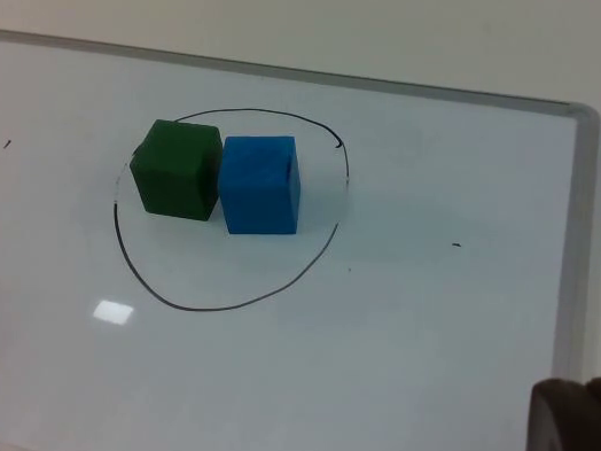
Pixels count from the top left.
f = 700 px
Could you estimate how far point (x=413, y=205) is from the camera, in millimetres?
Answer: Approx. 507 millimetres.
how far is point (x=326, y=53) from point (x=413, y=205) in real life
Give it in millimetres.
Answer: Approx. 210 millimetres.
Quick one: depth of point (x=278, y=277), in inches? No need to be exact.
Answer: Approx. 19 inches.
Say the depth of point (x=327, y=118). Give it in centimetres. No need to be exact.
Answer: Approx. 58 centimetres.
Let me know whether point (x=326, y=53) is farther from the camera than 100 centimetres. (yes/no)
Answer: No.
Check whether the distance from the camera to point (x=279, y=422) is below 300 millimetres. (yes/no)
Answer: No.
